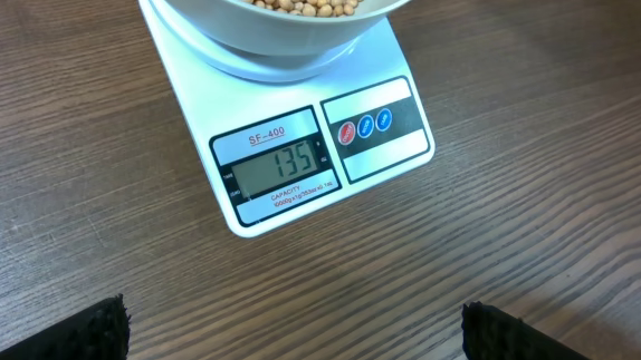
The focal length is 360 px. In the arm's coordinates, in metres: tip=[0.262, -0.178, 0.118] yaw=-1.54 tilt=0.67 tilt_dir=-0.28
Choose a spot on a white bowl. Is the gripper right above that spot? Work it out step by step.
White bowl: pixel (265, 31)
Where the gripper would land: (252, 285)
Error right in the picture ≈ -0.008 m (measured parallel to the ground, though from here the point appears right of the landing spot)
Error up in the picture ≈ 0.109 m
Picture right, in the arm's axes = (cos(yaw), sin(yaw)) = (cos(-1.54), sin(-1.54)) = (0.031, -1.000)
Picture up, in the arm's axes = (-sin(yaw), cos(yaw)) = (1.000, 0.031)
Move = error right × picture right + error up × picture up = -0.008 × (0.031, -1.000) + 0.109 × (1.000, 0.031) = (0.109, 0.011) m
Target = tip + move = (0.262, -0.178) + (0.109, 0.011) = (0.371, -0.167) m
Distance to move = √(0.109² + 0.011²) = 0.110 m
Lined up (within 0.02 m)? 0.110 ≥ 0.02, so no
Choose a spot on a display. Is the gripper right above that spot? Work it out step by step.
Display: pixel (285, 164)
Where the gripper would land: (252, 285)
Error right in the picture ≈ 0.015 m
Error up in the picture ≈ 0.072 m
Picture right, in the arm's axes = (cos(yaw), sin(yaw)) = (cos(-1.54), sin(-1.54)) = (0.031, -1.000)
Picture up, in the arm's axes = (-sin(yaw), cos(yaw)) = (1.000, 0.031)
Move = error right × picture right + error up × picture up = 0.015 × (0.031, -1.000) + 0.072 × (1.000, 0.031) = (0.072, -0.013) m
Target = tip + move = (0.262, -0.178) + (0.072, -0.013) = (0.334, -0.191) m
Distance to move = √(0.072² + (-0.013)²) = 0.073 m
Lined up (within 0.02 m)? 0.073 ≥ 0.02, so no
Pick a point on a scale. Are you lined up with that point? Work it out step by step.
Scale: pixel (309, 128)
Where the gripper would land: (252, 285)
Error right in the picture ≈ 0.030 m
Error up in the picture ≈ 0.095 m
Picture right, in the arm's axes = (cos(yaw), sin(yaw)) = (cos(-1.54), sin(-1.54)) = (0.031, -1.000)
Picture up, in the arm's axes = (-sin(yaw), cos(yaw)) = (1.000, 0.031)
Move = error right × picture right + error up × picture up = 0.030 × (0.031, -1.000) + 0.095 × (1.000, 0.031) = (0.096, -0.027) m
Target = tip + move = (0.262, -0.178) + (0.096, -0.027) = (0.358, -0.205) m
Distance to move = √(0.096² + (-0.027)²) = 0.100 m
Lined up (within 0.02 m)? 0.100 ≥ 0.02, so no
